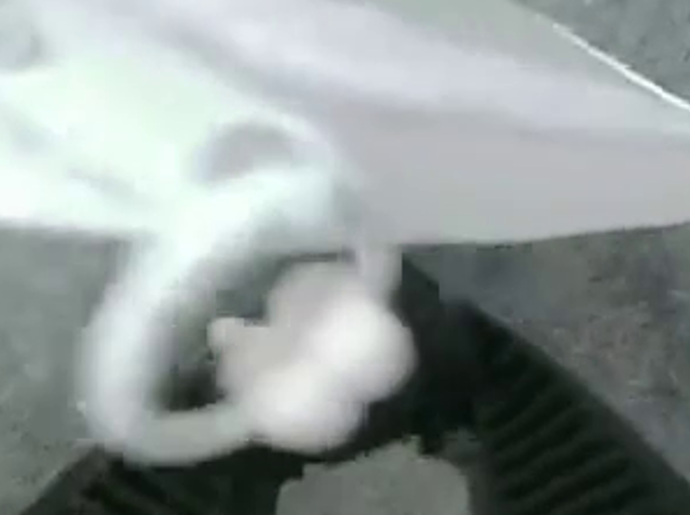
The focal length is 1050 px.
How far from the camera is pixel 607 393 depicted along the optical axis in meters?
0.257

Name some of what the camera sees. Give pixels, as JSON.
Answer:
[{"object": "white ring", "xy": [173, 321]}]

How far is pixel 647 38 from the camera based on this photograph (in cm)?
27.3

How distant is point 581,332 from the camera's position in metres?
0.259

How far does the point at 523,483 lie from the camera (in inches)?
4.02

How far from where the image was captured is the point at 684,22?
0.275 meters

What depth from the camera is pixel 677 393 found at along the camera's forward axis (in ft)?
0.844

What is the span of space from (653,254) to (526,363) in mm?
155

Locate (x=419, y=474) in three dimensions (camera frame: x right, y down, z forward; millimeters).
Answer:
(18, 51, 251)

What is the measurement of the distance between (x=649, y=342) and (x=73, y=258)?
0.142 metres

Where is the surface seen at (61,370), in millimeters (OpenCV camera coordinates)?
(-65, 26, 252)

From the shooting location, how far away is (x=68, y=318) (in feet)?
0.832

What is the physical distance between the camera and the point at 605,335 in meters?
0.259
